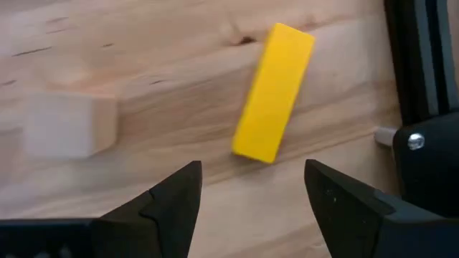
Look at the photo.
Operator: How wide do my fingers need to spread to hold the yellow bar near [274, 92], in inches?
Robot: ~1.0 inches
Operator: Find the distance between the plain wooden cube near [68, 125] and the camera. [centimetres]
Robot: ~10.5 centimetres
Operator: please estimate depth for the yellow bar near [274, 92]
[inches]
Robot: ~5.1 inches
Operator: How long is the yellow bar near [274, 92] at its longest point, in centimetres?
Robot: ~7.6 centimetres
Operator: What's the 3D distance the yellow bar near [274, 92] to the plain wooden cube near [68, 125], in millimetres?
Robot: ~103 millimetres
